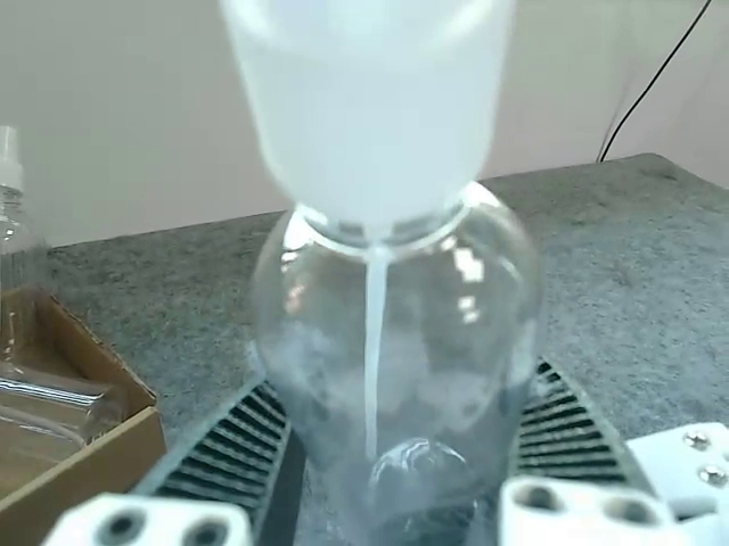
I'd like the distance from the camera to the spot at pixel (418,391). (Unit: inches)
3.4 in
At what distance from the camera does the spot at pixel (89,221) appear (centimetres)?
43.6 cm
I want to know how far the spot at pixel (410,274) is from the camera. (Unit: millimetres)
80 mm
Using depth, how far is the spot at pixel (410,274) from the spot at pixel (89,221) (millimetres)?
432 mm
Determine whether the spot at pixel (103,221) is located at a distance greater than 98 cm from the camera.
no
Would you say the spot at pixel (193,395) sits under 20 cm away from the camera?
no
